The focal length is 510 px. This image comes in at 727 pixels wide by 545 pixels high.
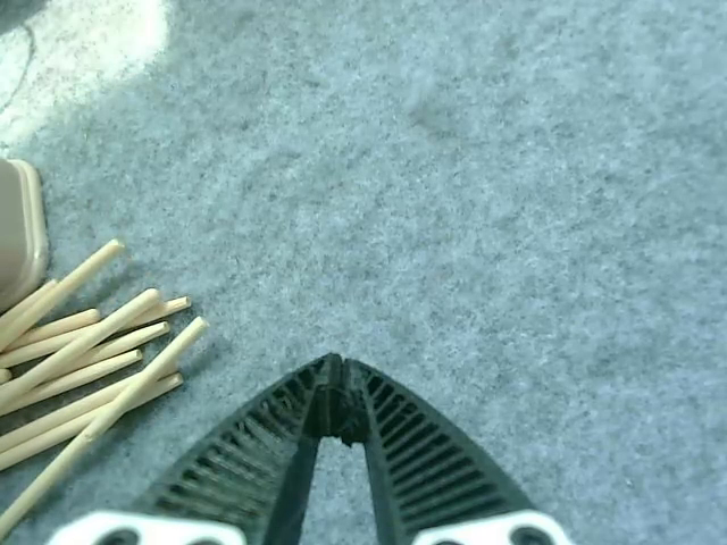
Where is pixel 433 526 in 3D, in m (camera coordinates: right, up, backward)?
(0.009, -0.038, -0.078)

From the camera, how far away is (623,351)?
0.148 m

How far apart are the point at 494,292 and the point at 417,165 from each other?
0.055 meters

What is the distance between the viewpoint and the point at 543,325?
0.156 metres

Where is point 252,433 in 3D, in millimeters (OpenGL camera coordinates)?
(-23, -30, -95)

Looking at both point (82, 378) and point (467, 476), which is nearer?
point (467, 476)

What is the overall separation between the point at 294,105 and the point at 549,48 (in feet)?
0.327

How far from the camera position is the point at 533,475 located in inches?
5.62

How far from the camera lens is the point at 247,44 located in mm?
227

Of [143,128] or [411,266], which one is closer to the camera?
[411,266]

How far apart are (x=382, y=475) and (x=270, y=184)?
0.444 feet

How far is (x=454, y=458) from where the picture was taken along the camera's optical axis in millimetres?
91

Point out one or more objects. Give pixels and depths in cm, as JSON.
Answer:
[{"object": "carpet", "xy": [510, 170], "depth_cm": 17.6}]

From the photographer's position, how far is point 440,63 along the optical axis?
19.9 centimetres

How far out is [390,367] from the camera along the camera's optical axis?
6.40 inches

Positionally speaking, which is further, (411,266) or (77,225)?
(77,225)

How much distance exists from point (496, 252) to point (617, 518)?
0.268 ft

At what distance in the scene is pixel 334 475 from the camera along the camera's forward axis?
0.511 ft
